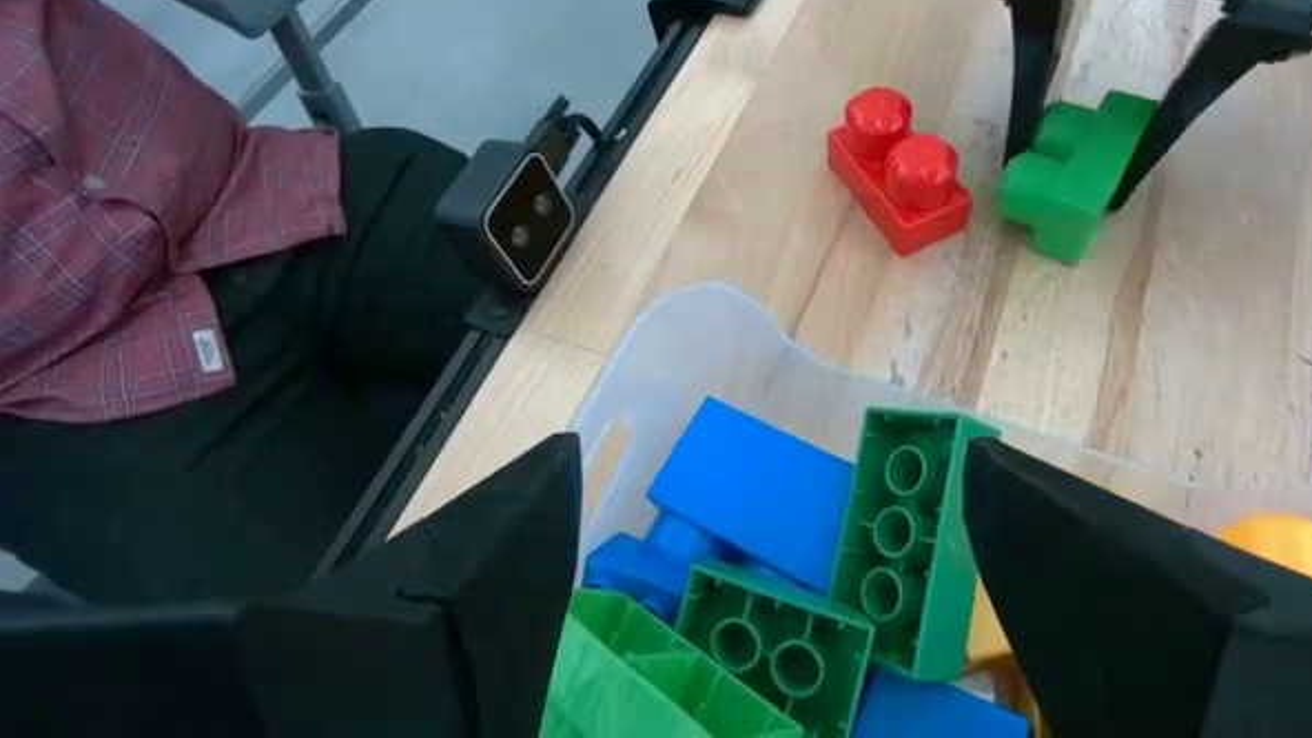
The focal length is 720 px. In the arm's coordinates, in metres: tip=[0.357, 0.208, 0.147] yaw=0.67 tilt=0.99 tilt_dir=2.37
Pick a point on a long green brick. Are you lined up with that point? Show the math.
Long green brick: pixel (641, 683)
Spot straight below the gripper: (815, 606)
Error right in the image ~ -0.036 m
Error up in the image ~ -0.020 m
Image right, in the arm's axes = (cos(yaw), sin(yaw)) = (cos(0.67), sin(0.67)) = (0.784, 0.621)
Image up, in the arm's axes = (-sin(yaw), cos(yaw)) = (-0.621, 0.784)
Move = error right * image right + error up * image up = -0.036 * (0.784, 0.621) + (-0.020) * (-0.621, 0.784) = (-0.016, -0.038) m
Goal = tip + move = (0.357, 0.208) + (-0.016, -0.038) = (0.341, 0.170) m
Distance to move = sqrt((-0.016)**2 + (-0.038)**2) = 0.041 m
Lined up (within 0.02 m)? 0.041 >= 0.02, so no
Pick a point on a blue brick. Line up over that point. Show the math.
Blue brick: pixel (754, 484)
Spot straight below the gripper: (815, 606)
Error right in the image ~ -0.016 m
Error up in the image ~ 0.042 m
Image right, in the arm's axes = (cos(yaw), sin(yaw)) = (cos(0.67), sin(0.67)) = (0.784, 0.621)
Image up, in the arm's axes = (-sin(yaw), cos(yaw)) = (-0.621, 0.784)
Move = error right * image right + error up * image up = -0.016 * (0.784, 0.621) + 0.042 * (-0.621, 0.784) = (-0.039, 0.023) m
Goal = tip + move = (0.357, 0.208) + (-0.039, 0.023) = (0.318, 0.231) m
Distance to move = sqrt((-0.039)**2 + 0.023**2) = 0.045 m
Already lined up (within 0.02 m)? 0.045 >= 0.02, so no
